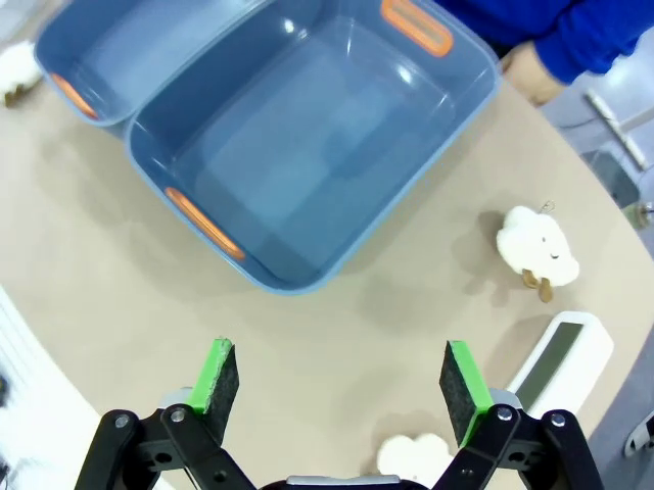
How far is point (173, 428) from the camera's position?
0.09m

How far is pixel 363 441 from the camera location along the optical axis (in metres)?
0.33

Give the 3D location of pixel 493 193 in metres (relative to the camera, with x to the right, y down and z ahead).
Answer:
(0.174, -0.062, 0.361)

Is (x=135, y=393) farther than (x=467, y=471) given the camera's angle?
Yes

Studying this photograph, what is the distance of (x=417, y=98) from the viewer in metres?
0.35

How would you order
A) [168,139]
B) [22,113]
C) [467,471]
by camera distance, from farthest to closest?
[22,113], [168,139], [467,471]

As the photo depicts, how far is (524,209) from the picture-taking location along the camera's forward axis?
0.33 meters

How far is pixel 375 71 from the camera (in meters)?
0.36

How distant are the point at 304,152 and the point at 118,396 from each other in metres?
0.32

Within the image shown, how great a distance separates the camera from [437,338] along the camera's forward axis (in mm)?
346

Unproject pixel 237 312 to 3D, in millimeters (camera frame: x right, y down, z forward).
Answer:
(-85, 57, 338)

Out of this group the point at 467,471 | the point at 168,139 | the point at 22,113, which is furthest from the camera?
the point at 22,113

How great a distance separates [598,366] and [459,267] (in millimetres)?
180

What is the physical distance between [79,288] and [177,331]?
0.12m

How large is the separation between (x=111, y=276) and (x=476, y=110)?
37.2 centimetres

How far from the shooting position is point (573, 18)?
0.32 metres

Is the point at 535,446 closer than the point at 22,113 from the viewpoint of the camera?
Yes

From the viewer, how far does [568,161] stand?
1.219ft

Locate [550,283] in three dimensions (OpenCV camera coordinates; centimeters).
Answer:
(22.0, 3.1, 32.1)

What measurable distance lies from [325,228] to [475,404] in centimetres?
25.8

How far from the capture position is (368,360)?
341mm

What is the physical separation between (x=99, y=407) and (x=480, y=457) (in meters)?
0.39

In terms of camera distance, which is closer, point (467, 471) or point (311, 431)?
point (467, 471)
